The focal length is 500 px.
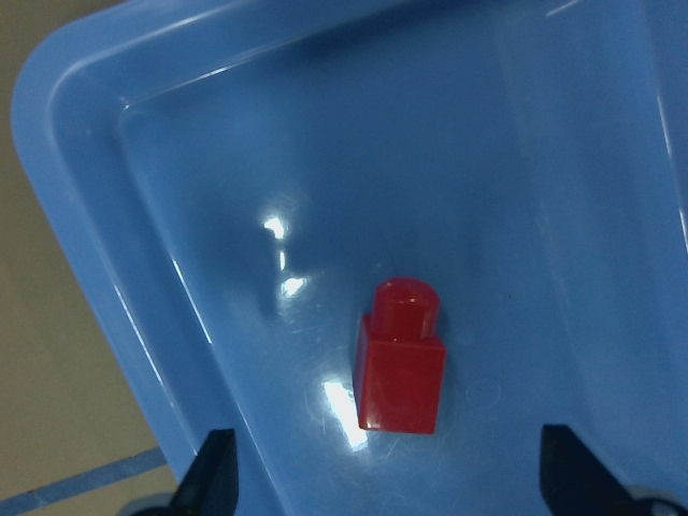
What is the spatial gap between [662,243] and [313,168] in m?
0.148

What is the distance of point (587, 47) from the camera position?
187mm

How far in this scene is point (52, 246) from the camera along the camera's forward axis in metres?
0.190

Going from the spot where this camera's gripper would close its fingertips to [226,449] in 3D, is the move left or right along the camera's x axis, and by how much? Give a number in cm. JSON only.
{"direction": "left", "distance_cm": 4.5}

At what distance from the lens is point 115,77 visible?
170 millimetres

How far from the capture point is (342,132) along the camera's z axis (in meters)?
0.188

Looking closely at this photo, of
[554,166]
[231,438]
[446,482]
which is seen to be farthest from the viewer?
[446,482]

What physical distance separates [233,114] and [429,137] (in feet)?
0.243

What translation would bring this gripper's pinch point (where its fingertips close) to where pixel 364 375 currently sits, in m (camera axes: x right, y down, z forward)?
(-0.006, -0.014, 0.025)

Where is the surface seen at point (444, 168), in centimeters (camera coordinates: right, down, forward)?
(3.7, -3.5, 19.4)

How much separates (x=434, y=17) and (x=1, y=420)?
23.6cm

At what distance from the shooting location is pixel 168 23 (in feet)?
0.516

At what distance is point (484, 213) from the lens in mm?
199

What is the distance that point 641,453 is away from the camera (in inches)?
9.03

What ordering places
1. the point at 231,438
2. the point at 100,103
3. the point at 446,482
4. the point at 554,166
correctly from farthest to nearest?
the point at 446,482, the point at 554,166, the point at 100,103, the point at 231,438

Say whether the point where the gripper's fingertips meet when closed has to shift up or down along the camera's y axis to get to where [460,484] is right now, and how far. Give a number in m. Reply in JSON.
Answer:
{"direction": "down", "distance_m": 0.045}

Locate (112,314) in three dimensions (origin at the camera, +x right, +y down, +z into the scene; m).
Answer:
(-0.080, 0.019, 0.168)

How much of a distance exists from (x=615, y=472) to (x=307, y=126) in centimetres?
20.9

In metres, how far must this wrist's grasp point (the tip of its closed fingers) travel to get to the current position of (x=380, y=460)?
0.068

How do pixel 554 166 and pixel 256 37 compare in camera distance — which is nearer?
pixel 256 37

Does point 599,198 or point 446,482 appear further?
point 446,482

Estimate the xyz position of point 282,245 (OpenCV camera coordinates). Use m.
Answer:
(-0.026, -0.005, 0.196)

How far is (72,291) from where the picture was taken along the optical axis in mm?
195

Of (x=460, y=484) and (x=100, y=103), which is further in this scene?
(x=460, y=484)

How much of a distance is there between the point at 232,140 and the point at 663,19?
0.552 feet

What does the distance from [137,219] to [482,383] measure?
0.157 m

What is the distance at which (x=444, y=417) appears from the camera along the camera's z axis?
0.717ft
